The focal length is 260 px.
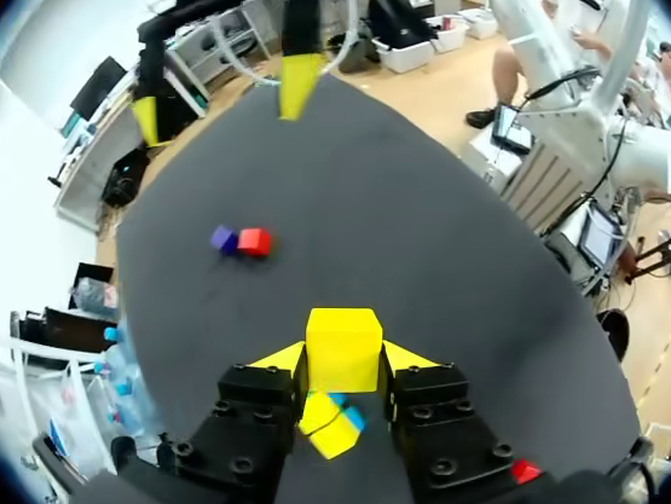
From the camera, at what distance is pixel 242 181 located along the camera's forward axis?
418mm

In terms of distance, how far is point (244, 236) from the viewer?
34.1cm

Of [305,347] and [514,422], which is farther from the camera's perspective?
[514,422]

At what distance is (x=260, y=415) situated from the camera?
58mm

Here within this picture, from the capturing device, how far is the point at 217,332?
34.1 cm

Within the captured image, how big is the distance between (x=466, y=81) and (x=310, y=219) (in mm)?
1739

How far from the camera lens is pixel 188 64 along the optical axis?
1.604 m

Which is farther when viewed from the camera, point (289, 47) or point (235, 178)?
point (235, 178)

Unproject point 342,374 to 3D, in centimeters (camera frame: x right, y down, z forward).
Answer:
(0.3, 5.3, 10.1)

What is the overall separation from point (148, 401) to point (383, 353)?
0.549 m

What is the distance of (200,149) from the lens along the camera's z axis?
1.624 ft

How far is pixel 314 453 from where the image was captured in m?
0.256

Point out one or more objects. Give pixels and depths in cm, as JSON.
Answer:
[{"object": "yellow cube", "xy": [345, 347], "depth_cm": 9.9}]

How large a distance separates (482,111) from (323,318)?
1.576 meters

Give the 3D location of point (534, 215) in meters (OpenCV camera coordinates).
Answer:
(0.555, -0.099, 0.545)

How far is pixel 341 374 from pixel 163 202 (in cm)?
56.4

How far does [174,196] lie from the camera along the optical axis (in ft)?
1.530

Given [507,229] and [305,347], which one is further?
[507,229]
